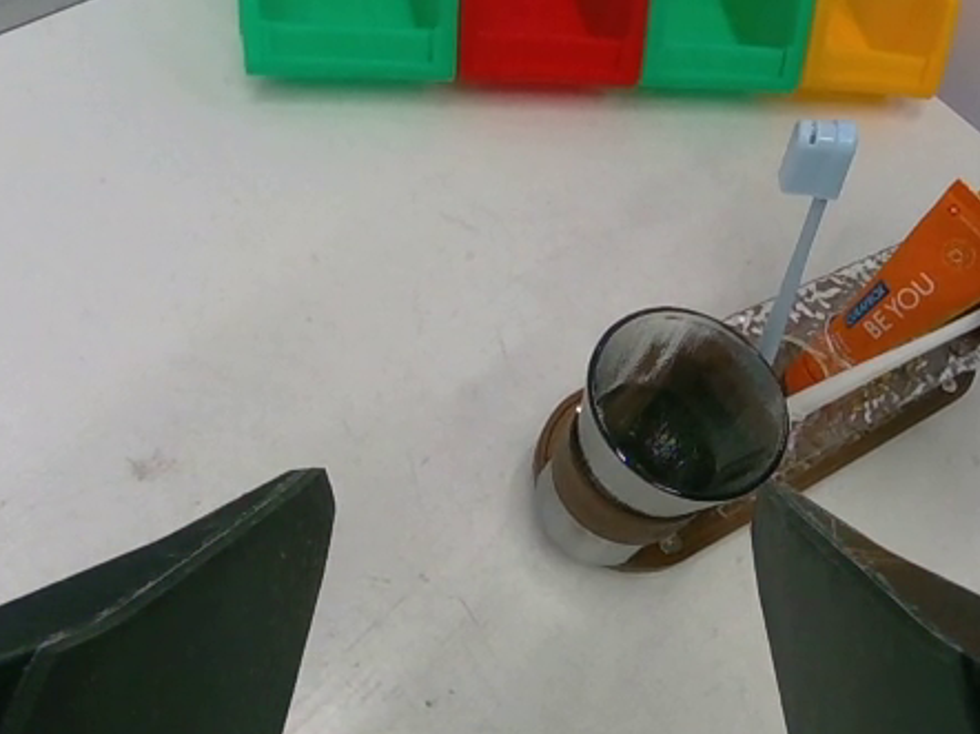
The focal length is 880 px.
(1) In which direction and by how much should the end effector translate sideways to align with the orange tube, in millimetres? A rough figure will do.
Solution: 167 mm right.
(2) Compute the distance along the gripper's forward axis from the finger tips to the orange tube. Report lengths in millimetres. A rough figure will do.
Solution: ~197 mm.
